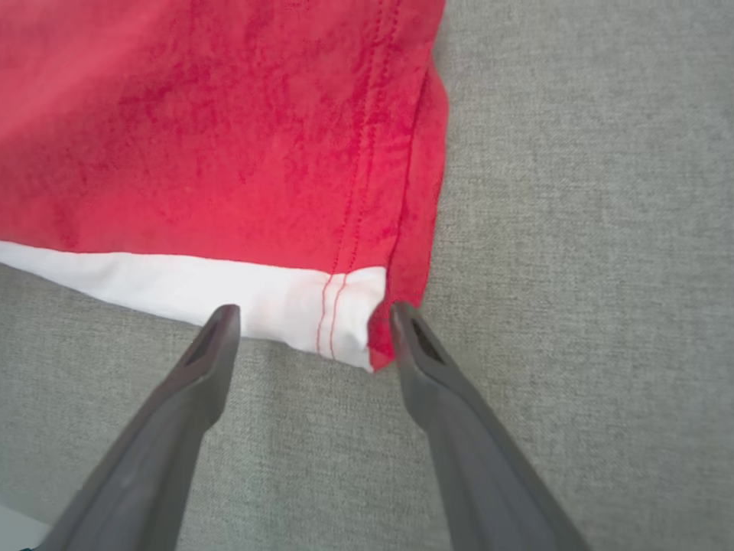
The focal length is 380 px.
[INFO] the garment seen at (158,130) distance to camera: 0.134 meters
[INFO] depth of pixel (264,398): 0.126 meters
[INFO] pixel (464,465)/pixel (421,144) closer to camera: pixel (464,465)
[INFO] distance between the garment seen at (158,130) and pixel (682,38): 0.189 meters
